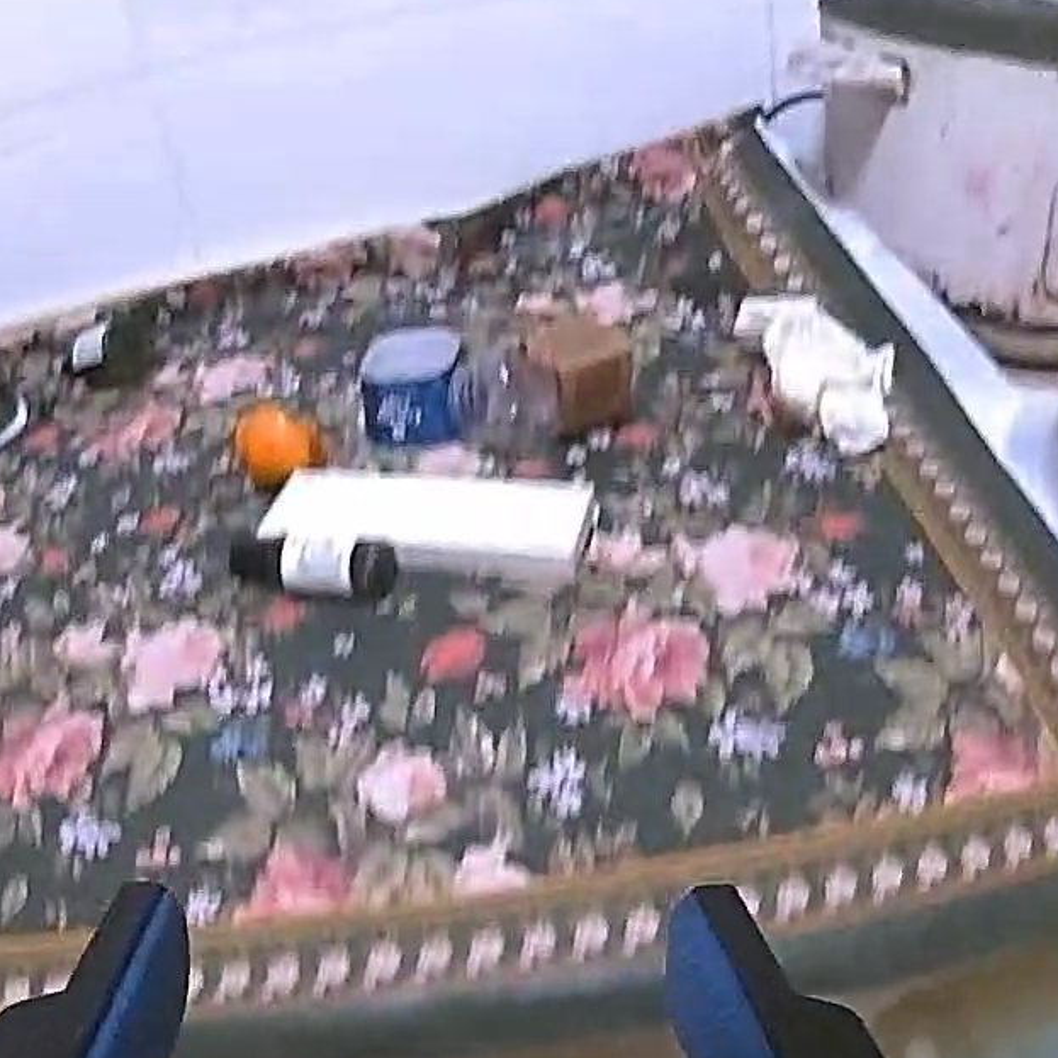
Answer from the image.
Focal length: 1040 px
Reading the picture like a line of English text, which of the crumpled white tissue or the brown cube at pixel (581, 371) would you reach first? the brown cube
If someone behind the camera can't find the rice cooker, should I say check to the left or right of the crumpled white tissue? right
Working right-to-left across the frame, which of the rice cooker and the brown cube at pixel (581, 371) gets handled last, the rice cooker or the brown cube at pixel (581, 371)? the brown cube
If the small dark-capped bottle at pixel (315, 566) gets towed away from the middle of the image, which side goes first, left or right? left
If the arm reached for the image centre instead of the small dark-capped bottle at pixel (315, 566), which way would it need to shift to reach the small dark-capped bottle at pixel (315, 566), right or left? left
